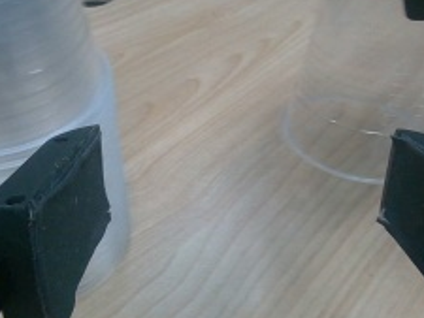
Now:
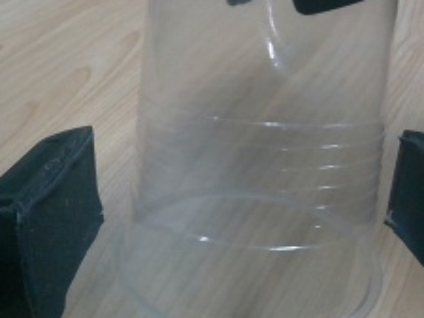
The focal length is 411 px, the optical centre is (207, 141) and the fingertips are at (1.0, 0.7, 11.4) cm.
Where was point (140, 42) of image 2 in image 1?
[242, 62]
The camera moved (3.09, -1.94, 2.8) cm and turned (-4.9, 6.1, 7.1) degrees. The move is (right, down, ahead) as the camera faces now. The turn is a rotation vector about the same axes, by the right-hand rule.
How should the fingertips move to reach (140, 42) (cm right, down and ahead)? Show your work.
Same point in image 1: (242, 62)
Lens distortion: small
Corrected for the turn = (242, 62) rotated by (4.9, -6.1, -7.1) degrees = (186, 24)
Shift in x = 186 - 140 = 46 px
Pixels from centre = 186 - 207 = -21 px
Depth = (focal length · move right - pixels from centre · move ahead) / shift = (411 · 3.09 - (-21) · 2.8) / 46 = (1269.99 - (-58.8)) / 46 = 1328.79 / 46 = 28.9 cm
Right of the camera = (x - centre x) · depth / focal length = (140 - 207) · 28.9 / 411 = -4.7 cm
Down from the camera = (y - centre y) · depth / focal length = (42 - 141) · 28.9 / 411 = -7.0 cm
Offset = (right, down, depth) - fingertips = (-4.7, -7.0, 28.9) - (1.0, 0.7, 11.4) = (-5.7, -7.7, 17.5) cm
Would closing now pinch that exact spot? no
